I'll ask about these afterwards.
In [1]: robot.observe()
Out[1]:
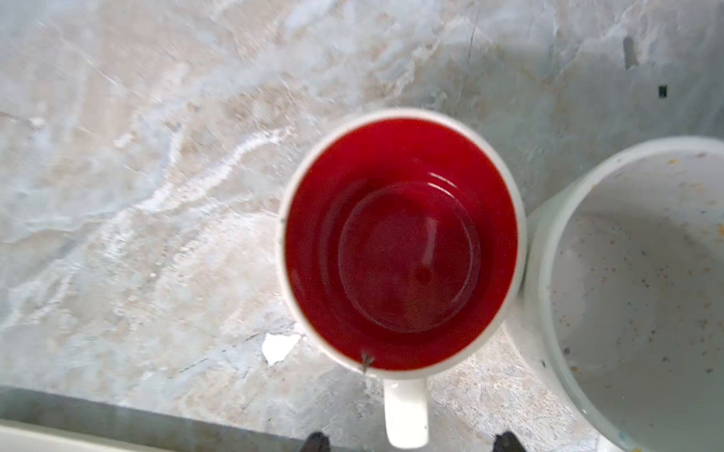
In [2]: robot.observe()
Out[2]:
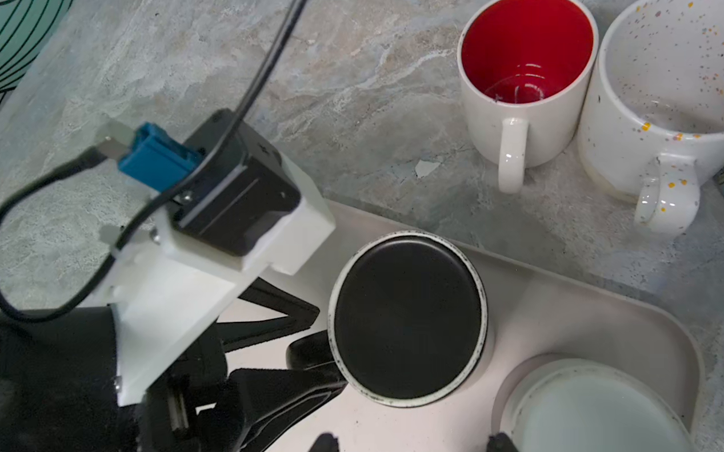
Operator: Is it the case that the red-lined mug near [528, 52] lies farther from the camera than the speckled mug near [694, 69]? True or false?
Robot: True
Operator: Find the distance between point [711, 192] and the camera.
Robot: 23.6 centimetres
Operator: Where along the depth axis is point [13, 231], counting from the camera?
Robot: 45.9 centimetres
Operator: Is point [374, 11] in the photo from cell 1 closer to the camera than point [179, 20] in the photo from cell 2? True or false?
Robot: True
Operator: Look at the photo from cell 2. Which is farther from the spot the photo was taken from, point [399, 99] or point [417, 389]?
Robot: Point [399, 99]
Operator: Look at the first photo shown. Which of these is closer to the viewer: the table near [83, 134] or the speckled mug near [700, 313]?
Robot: The speckled mug
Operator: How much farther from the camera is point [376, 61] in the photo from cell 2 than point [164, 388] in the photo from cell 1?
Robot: 15.3 centimetres
